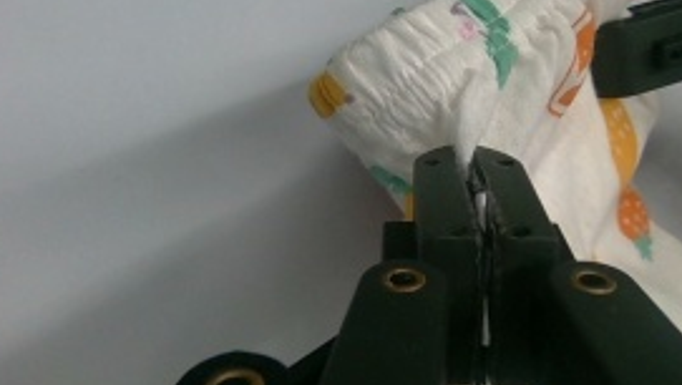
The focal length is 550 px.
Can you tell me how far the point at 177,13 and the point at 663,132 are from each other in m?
0.243

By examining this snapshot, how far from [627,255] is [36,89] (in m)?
0.204

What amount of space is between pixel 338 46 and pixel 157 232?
0.106m

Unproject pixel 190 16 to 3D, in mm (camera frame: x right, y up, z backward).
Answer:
(-54, 65, -204)

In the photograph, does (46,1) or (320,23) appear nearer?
(46,1)

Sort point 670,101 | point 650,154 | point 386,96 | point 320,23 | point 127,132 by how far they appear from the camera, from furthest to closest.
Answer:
1. point 670,101
2. point 650,154
3. point 320,23
4. point 127,132
5. point 386,96

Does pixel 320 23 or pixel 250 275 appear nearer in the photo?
pixel 250 275

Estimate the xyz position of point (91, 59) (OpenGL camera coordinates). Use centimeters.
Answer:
(-7.8, 4.2, -18.1)

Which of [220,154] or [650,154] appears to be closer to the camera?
[220,154]

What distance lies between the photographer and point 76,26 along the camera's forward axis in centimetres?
18.6

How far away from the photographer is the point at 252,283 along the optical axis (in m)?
0.158

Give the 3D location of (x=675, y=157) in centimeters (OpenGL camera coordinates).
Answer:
(17.3, 1.8, -26.1)

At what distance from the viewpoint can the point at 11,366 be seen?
13.1 centimetres

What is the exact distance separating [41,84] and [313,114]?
3.24 inches

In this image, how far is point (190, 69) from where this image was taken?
191mm

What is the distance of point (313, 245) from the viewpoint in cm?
17.0

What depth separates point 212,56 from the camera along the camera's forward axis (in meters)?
0.197

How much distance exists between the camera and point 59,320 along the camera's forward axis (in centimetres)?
13.9

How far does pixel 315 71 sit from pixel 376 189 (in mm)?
54

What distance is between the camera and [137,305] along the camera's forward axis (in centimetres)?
14.6

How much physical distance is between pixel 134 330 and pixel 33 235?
3.5cm

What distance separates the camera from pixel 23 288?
0.140 m

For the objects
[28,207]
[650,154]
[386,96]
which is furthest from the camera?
[650,154]
